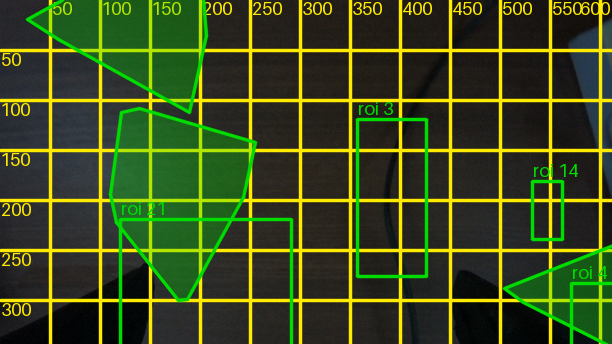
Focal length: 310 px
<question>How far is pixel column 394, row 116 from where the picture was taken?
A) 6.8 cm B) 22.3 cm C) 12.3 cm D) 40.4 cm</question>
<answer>B</answer>
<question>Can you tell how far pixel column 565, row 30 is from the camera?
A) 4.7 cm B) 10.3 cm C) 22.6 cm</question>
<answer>C</answer>
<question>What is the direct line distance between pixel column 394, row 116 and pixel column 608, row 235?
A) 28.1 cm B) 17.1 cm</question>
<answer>B</answer>
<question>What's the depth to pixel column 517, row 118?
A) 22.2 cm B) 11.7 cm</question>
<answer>A</answer>
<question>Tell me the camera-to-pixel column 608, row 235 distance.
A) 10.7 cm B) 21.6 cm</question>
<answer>B</answer>
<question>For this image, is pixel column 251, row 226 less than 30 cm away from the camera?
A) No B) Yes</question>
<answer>B</answer>
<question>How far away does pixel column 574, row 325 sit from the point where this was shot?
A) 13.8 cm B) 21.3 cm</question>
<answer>B</answer>
